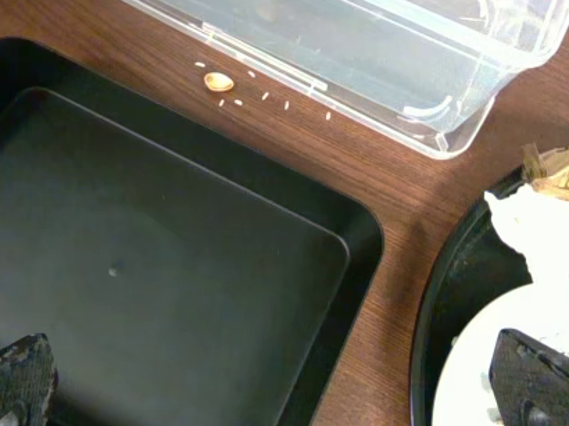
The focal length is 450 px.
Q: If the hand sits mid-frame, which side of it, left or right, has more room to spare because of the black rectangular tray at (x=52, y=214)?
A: Right.
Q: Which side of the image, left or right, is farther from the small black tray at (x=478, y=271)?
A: Left.
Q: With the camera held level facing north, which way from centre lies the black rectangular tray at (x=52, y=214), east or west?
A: West.
